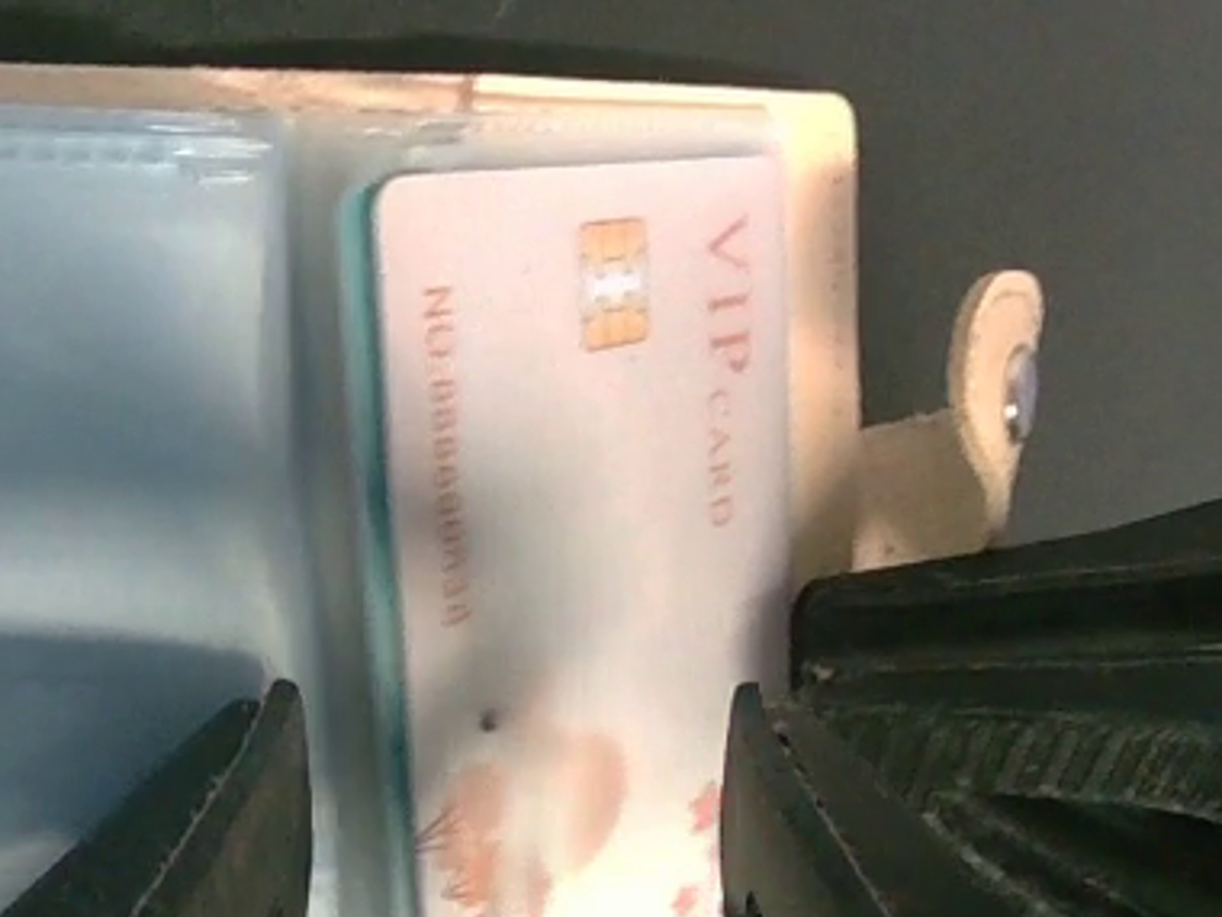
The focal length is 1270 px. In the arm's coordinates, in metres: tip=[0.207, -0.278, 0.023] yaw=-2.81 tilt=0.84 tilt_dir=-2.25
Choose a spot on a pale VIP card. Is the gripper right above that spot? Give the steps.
Pale VIP card: pixel (586, 468)
Going straight down, the gripper lands at: (443, 738)
Gap right in the picture ≈ 0.016 m
Gap up in the picture ≈ 0.021 m
Picture right, in the arm's axes = (cos(yaw), sin(yaw)) = (cos(-2.81), sin(-2.81)) = (-0.946, -0.326)
Picture up, in the arm's axes = (-sin(yaw), cos(yaw)) = (0.326, -0.946)
Move = gap right × picture right + gap up × picture up = 0.016 × (-0.946, -0.326) + 0.021 × (0.326, -0.946) = (-0.008, -0.025) m
Goal = tip + move = (0.207, -0.278) + (-0.008, -0.025) = (0.199, -0.303) m
Distance to move = √((-0.008)² + (-0.025)²) = 0.026 m
Lined up (within 0.02 m)? 0.026 ≥ 0.02, so no
